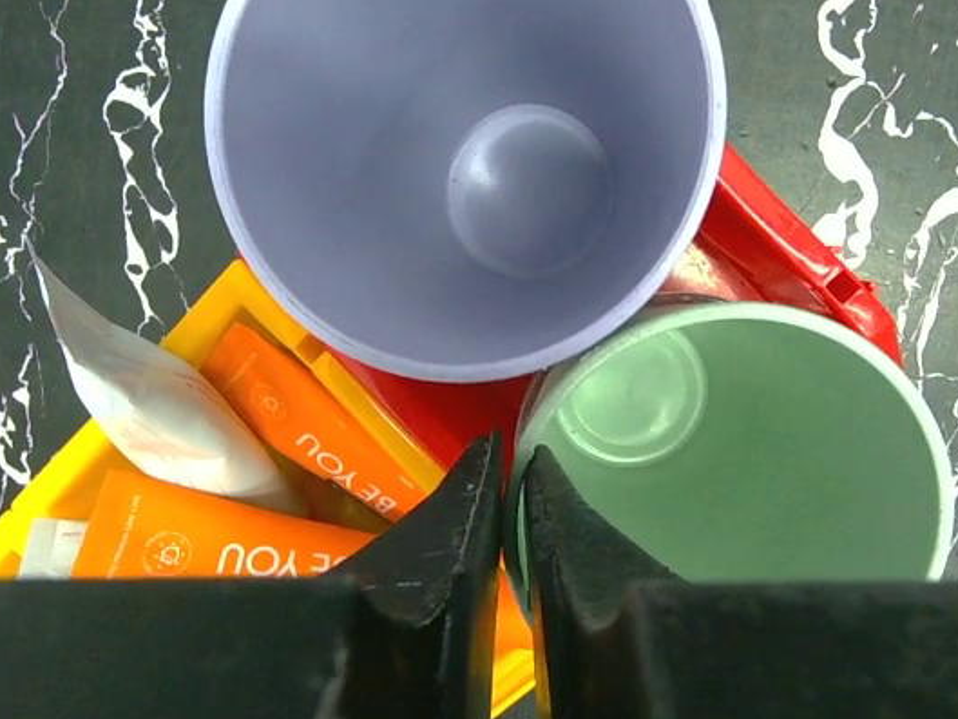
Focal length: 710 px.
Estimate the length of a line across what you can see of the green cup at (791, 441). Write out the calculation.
Physical span ≈ 8.0 cm
Endpoints: (520, 441), (944, 441)
Span in the image = 944 − 520 = 424 px
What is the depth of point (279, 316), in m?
0.208
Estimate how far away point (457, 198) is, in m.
0.203
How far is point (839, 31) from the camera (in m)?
0.249
